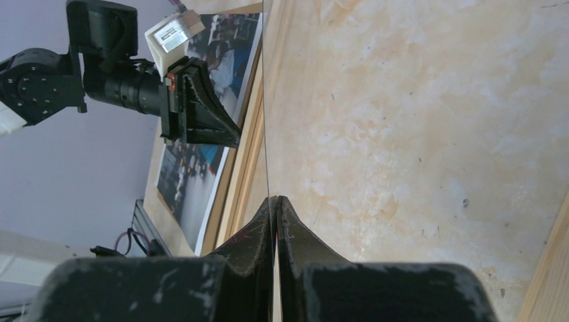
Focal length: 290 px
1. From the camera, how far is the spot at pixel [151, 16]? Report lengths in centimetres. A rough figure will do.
The spot at pixel [151, 16] sits about 72 cm away.
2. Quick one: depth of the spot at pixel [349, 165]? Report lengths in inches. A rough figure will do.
Approximately 11 in.
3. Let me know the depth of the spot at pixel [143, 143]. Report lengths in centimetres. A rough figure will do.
The camera is 80 cm from the spot at pixel [143, 143].
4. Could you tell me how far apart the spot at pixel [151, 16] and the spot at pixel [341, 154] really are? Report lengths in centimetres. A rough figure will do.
Around 69 cm, point to point.
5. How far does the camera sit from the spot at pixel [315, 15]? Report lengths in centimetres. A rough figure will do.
The depth is 33 cm.
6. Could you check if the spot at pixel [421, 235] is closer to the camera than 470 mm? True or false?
true
